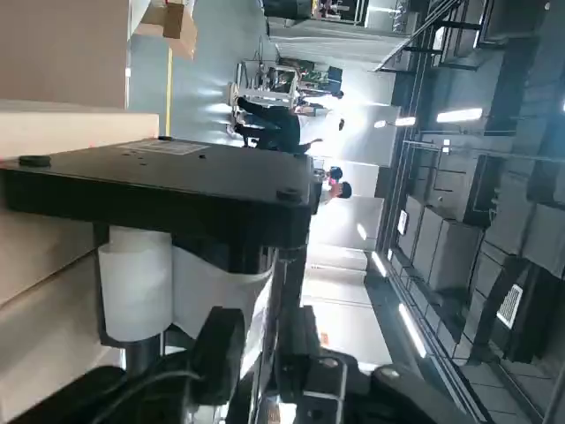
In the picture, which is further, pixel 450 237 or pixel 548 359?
pixel 450 237

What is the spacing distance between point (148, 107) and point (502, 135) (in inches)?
174.72

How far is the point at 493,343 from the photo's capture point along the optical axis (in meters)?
4.09

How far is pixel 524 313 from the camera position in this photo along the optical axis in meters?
3.61

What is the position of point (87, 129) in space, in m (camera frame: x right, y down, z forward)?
(-0.131, -0.057, 0.225)

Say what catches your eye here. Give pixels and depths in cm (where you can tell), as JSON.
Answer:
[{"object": "white label strip", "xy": [257, 309]}, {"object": "white printed label roll", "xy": [137, 283], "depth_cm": 18.5}]

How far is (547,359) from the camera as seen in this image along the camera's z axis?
3.54 meters

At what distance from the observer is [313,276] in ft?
22.68

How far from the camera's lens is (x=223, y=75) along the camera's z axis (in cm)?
346.7

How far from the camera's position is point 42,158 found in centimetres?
16.9

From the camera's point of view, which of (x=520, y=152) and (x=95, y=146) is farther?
(x=520, y=152)

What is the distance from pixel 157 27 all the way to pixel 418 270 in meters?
5.62

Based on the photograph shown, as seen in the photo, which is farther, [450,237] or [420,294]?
[420,294]

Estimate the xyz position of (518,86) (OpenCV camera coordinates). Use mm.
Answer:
(2937, -1631, 4258)

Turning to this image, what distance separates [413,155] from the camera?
6.62 meters

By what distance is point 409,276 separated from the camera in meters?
5.98

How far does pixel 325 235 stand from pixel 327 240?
0.370 ft

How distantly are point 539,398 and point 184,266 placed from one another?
4.66m
